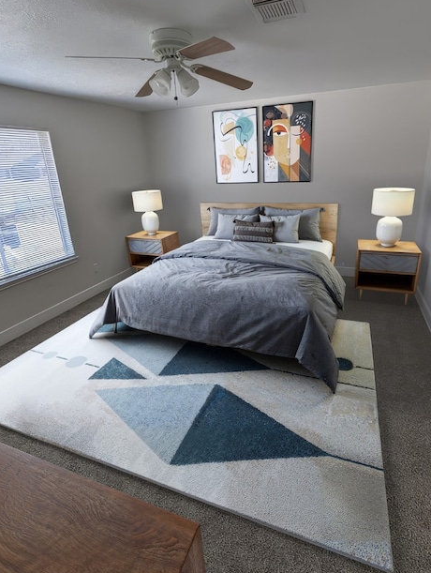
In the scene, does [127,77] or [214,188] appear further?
[214,188]

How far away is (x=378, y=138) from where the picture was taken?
334 centimetres

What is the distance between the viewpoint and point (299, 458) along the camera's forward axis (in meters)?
1.73

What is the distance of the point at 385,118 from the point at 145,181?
340 cm

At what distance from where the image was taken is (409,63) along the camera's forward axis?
94.6 inches

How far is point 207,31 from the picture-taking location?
5.89ft

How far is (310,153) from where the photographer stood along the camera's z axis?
3659 millimetres

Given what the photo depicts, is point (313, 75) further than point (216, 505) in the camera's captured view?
Yes

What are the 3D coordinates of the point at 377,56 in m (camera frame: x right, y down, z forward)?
(1.34, -1.90, 2.25)

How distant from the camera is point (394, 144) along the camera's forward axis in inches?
130

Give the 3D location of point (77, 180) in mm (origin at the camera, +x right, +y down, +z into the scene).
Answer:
(-1628, -1288, 3634)

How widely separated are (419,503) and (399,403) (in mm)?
635

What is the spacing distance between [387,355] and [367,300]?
1066mm

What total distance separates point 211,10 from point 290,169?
98.4 inches

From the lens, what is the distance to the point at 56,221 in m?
3.49

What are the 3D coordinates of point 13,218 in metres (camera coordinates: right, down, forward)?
(-1.95, -0.68, 3.05)

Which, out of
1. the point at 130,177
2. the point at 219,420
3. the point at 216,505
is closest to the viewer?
the point at 216,505

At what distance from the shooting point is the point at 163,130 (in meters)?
4.38

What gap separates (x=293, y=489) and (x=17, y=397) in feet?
6.55

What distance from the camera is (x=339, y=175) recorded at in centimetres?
364

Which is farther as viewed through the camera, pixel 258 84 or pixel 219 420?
pixel 258 84

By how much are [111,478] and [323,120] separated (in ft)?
13.1

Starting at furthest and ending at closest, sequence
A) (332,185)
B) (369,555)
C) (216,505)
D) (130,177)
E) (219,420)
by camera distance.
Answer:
(130,177), (332,185), (219,420), (216,505), (369,555)
